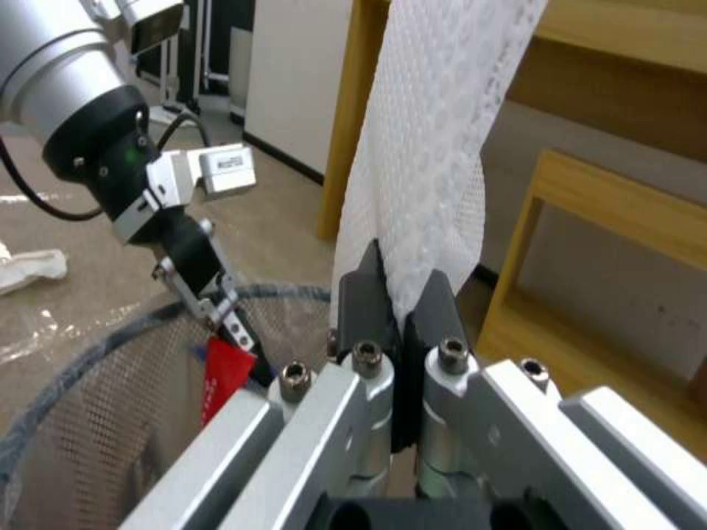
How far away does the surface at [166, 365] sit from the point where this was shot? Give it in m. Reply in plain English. The camera is separated from the surface at [166, 365] by 0.269 m.
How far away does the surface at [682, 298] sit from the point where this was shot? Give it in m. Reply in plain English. The camera is separated from the surface at [682, 298] by 1.157 m.
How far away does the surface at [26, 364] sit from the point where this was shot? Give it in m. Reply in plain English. The camera is separated from the surface at [26, 364] by 0.678 m.
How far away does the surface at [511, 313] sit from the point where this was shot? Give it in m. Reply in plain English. The camera is separated from the surface at [511, 313] by 1.050 m.
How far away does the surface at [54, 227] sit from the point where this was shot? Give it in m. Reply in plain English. The camera is separated from the surface at [54, 227] by 1.043 m.
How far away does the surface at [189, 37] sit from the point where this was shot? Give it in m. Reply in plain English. The camera is separated from the surface at [189, 37] by 2.479 m.
